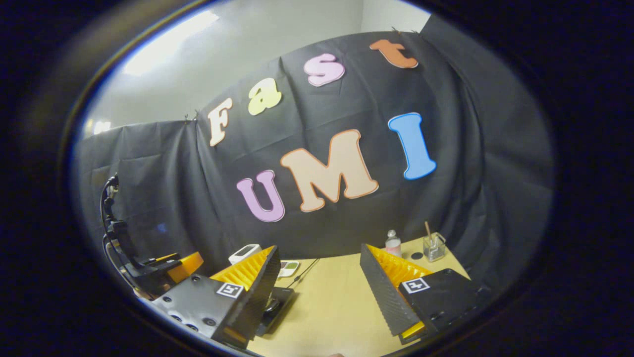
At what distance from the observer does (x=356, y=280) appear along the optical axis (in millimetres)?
525

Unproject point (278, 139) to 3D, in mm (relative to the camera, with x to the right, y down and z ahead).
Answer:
(-189, -235, 734)

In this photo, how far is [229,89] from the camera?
0.802m

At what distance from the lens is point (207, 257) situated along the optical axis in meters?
0.783

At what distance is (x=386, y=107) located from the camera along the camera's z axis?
0.582 meters

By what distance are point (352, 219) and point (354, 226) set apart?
1.80 inches

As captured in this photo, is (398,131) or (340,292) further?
(398,131)

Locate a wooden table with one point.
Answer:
[327, 307]

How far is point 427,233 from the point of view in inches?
24.77

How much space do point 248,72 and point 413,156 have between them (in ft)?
3.729

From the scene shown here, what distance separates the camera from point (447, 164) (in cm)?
54.3

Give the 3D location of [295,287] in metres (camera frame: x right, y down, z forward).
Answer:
(-0.100, 0.545, 0.573)

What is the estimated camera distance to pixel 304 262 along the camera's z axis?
31.29 inches

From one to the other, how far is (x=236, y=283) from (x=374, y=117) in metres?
0.727

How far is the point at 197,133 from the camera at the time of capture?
944mm

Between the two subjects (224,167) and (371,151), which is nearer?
(371,151)

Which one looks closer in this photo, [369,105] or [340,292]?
[340,292]

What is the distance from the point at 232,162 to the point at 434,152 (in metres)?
1.078
